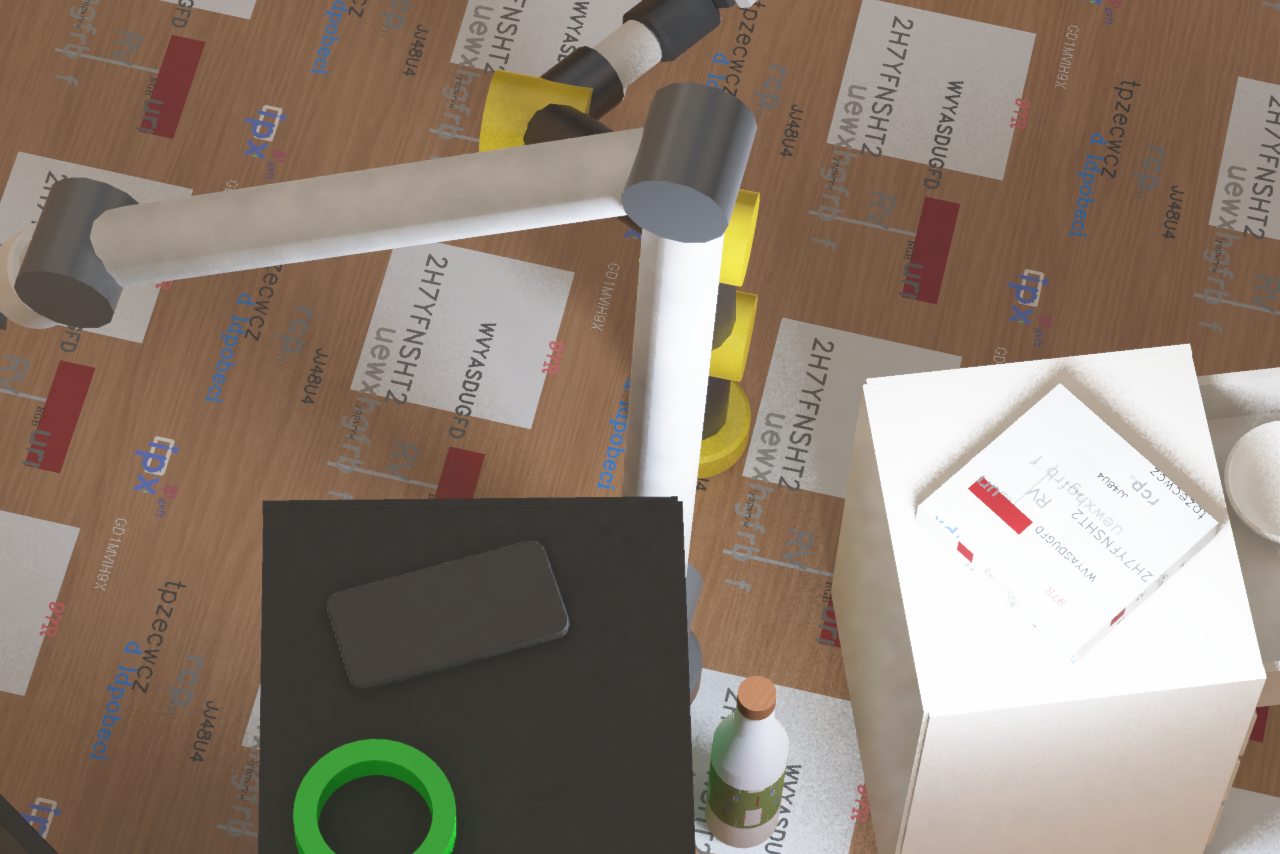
### The bottle at (747,768) is how far from the box at (1066,522)? (Unit: cm) Digits only.
34

### Can you tell me which is farther away, the spot at pixel (958,321) or the box at (1066,522)?
spot at pixel (958,321)

### Distance of the bottle at (747,768) from the lens? (Unit: cm) Digits only.
344

### How much depth separates the phone at (447,615) from the spot at pixel (250,685)? (Unit: cm) Digits only.
66

### Taking 600 cm as the threshold, is the spot at pixel (1131,802) beyond it from the camera?
Nope.

### Report the depth value at the spot at pixel (148,419). (Unit: cm) Digits only.
374

### Report the point-to-point distance between the phone at (447,615) and the spot at pixel (1131,802). (Unit: cm) Digits only.
71

### Please tell me the depth of the spot at pixel (395,565) as seen from the camera. (Unit: cm) Digits only.
300

